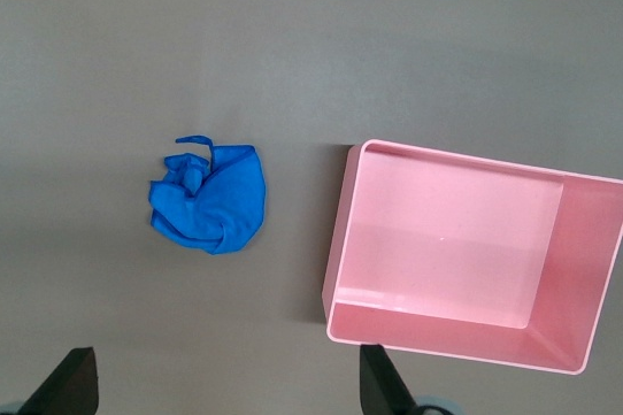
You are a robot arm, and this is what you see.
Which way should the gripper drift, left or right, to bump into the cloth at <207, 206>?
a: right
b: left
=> b: left
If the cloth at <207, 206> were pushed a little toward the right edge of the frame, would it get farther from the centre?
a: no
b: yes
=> a: no
